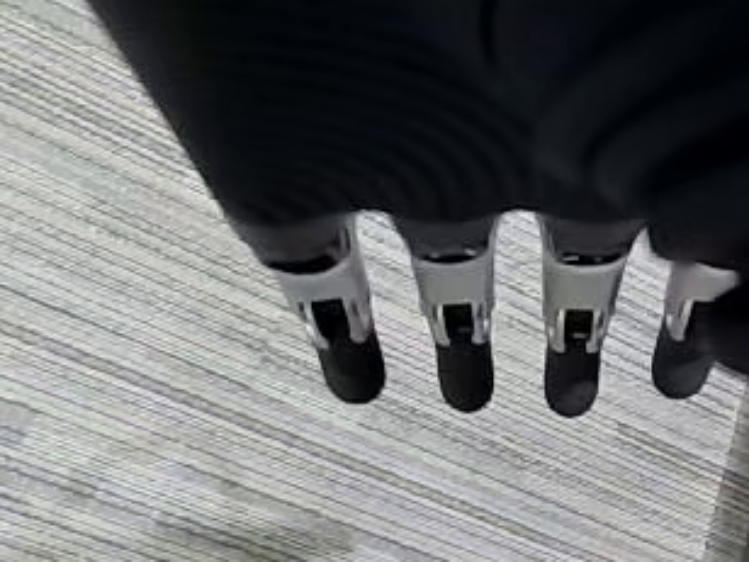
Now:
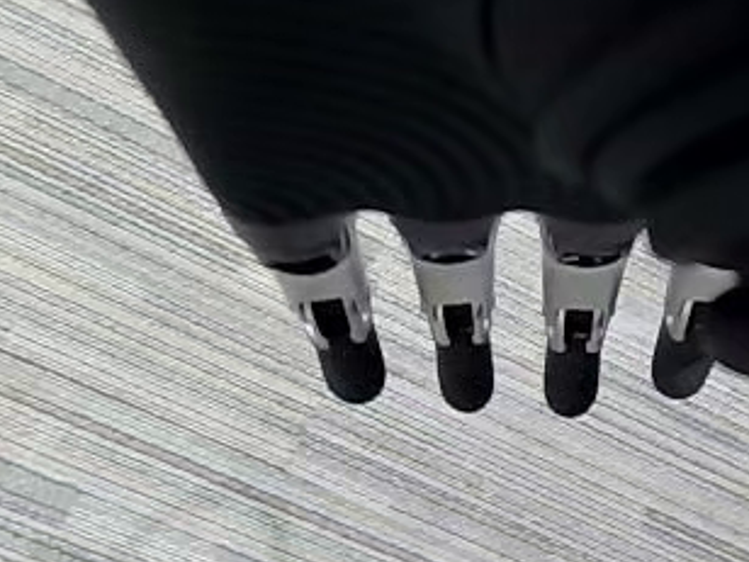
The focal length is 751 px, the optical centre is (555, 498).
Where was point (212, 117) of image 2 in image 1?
on the gripper
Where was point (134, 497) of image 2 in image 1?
[93, 416]
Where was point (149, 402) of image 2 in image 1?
[101, 317]
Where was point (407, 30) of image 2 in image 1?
on the gripper
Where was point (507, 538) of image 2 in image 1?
[479, 455]
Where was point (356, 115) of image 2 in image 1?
on the gripper
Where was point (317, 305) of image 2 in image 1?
on the gripper
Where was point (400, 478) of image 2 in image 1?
hidden
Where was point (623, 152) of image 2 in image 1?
on the gripper
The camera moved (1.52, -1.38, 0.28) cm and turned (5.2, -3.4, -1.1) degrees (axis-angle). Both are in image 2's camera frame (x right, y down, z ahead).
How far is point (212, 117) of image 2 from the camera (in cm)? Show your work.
Match in image 1: it moves with the camera, so can't triangulate
Estimated depth: about 7.6 cm
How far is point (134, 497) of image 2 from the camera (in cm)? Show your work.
Match in image 1: (93, 416)
Lens distortion: small
Without the rotation = (93, 416) rotated by (-5.2, 3.4, 1.1) degrees = (156, 478)
Parallax in x = 156 - 134 = 22 px
Pixels from centre = 156 - 555 = -399 px
Depth = (focal length * move right - pixels from centre * move ahead) / parallax = (751 * 1.52 - (-399) * 0.28) / 22 = (1141.52 - (-111.72)) / 22 = 1253.24 / 22 = 57.0 cm
